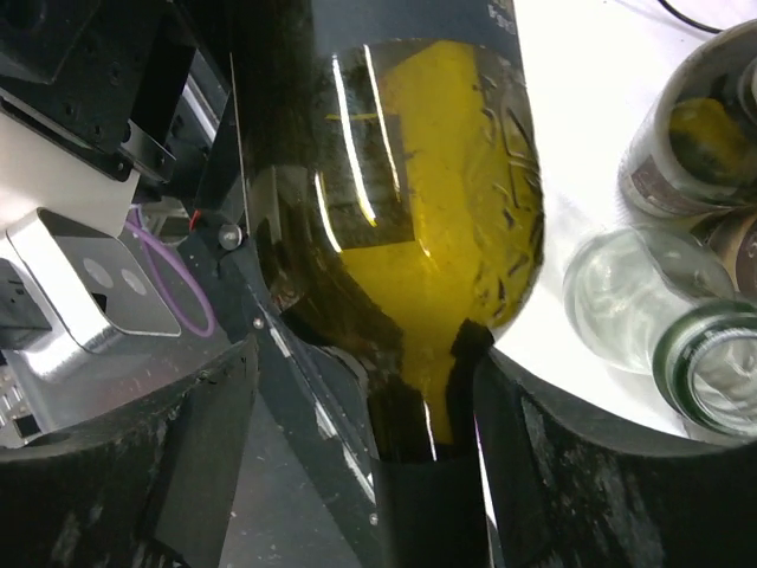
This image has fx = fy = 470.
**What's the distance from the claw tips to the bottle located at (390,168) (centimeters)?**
6.7 centimeters.

